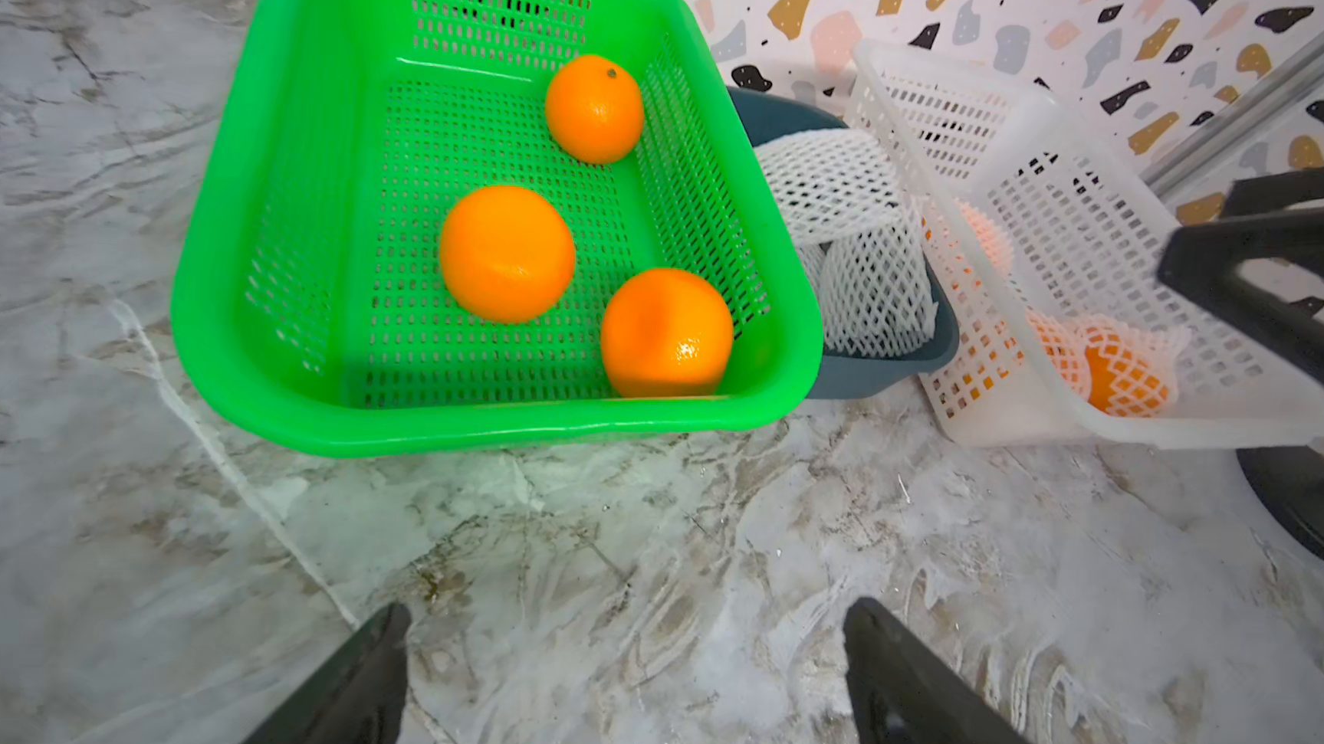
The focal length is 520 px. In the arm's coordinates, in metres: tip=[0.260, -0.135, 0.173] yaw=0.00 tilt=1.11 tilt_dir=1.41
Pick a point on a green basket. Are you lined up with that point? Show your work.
Green basket: pixel (492, 427)
Spot straight below the gripper: (509, 684)
Offset right in the image ≈ -0.026 m
Offset up in the image ≈ 0.069 m
Image right, in the arm's axes = (cos(yaw), sin(yaw)) = (cos(0.00), sin(0.00)) = (1.000, 0.000)
Image up, in the arm's axes = (-sin(yaw), cos(yaw)) = (0.000, 1.000)
Move = offset right * image right + offset up * image up = -0.026 * (1.000, 0.000) + 0.069 * (0.000, 1.000) = (-0.026, 0.069) m
Goal = tip + move = (0.260, -0.135) + (-0.026, 0.069) = (0.234, -0.066) m
Distance to move = sqrt((-0.026)^2 + 0.069^2) = 0.074 m
Lined up (within 0.02 m)? 0.074 >= 0.02, so no
